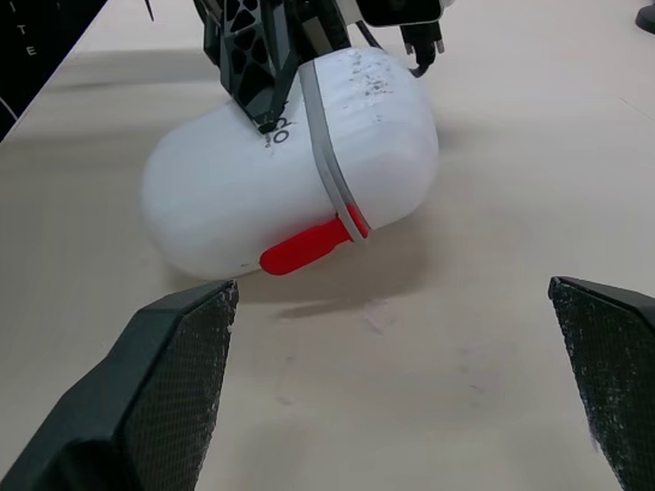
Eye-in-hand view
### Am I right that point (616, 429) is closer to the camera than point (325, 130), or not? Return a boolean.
true

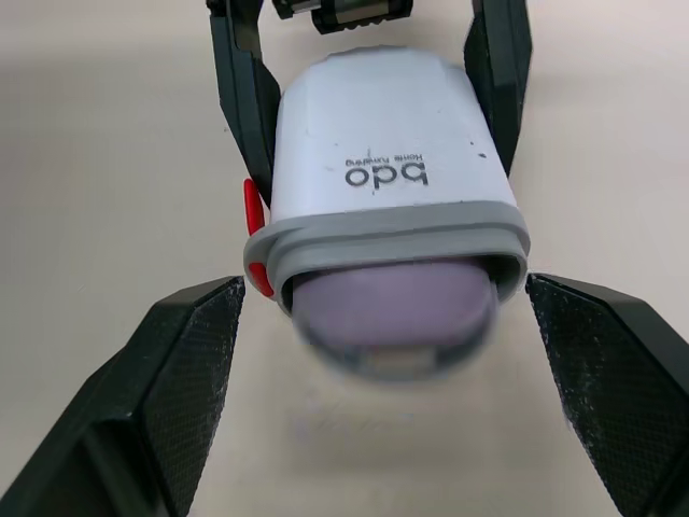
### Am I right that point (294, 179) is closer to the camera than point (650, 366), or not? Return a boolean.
false

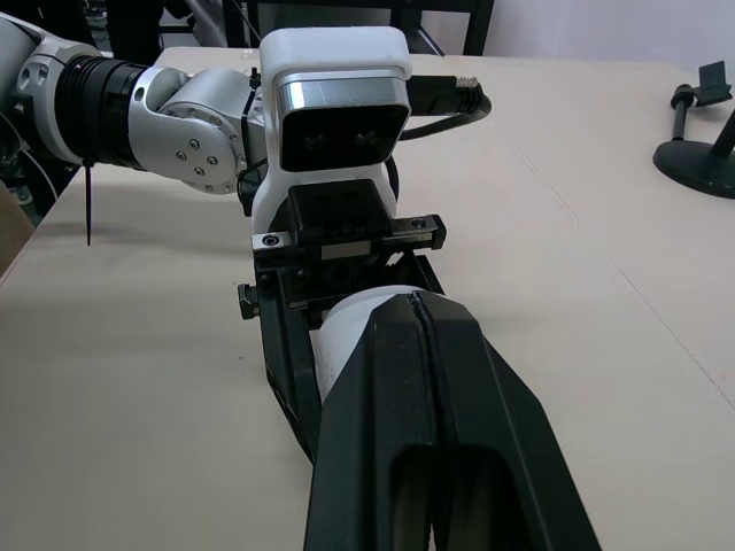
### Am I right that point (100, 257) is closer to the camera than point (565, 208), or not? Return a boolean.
true

